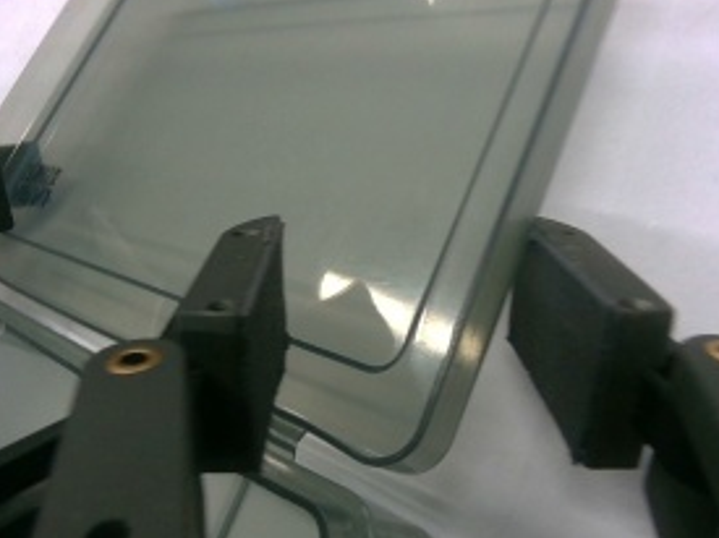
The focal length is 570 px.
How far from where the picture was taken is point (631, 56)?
0.423 feet

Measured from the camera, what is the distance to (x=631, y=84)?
0.412ft

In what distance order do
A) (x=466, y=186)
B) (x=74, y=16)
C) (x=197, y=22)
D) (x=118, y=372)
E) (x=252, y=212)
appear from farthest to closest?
(x=74, y=16), (x=197, y=22), (x=252, y=212), (x=466, y=186), (x=118, y=372)

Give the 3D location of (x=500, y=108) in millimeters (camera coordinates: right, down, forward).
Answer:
(31, -35, 125)

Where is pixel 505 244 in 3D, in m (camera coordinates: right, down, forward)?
(0.027, -0.005, 0.106)

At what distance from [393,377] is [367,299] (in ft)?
0.066

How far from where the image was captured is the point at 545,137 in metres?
0.116

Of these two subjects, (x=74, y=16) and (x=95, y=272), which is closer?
(x=95, y=272)

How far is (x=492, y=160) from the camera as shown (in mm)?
118

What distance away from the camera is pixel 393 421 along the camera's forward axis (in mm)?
99

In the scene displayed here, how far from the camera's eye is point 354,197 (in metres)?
0.138

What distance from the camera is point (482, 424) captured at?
105mm

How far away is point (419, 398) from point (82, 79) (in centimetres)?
24.0

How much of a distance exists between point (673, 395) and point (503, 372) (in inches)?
1.52

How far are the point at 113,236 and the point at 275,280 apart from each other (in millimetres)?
121

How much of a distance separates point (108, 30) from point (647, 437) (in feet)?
0.949

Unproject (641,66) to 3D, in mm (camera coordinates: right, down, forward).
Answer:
(63, -45, 127)

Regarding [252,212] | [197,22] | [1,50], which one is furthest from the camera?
[1,50]

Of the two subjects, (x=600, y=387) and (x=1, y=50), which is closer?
(x=600, y=387)

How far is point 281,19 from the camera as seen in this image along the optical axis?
0.198 m

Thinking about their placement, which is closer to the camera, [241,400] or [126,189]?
[241,400]

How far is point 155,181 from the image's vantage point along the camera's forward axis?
0.623 ft

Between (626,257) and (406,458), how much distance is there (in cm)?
5.7
